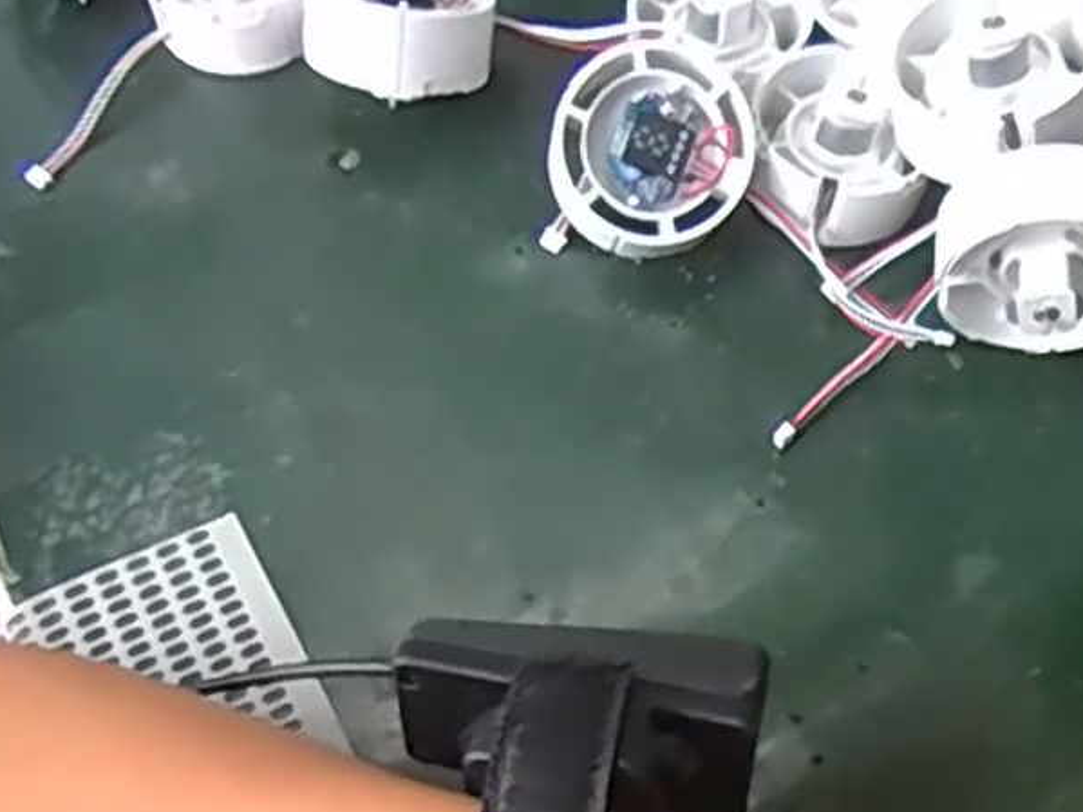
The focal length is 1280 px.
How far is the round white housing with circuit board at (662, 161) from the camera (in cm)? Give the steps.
Endpoints: (650, 37), (650, 259)
Actual span ≈ 6.2 cm
Span in the image = 259 - 37 = 222 px
Distance = focal length * actual span / span in the image = 1280 * 6.2 / 222 = 35.7 cm
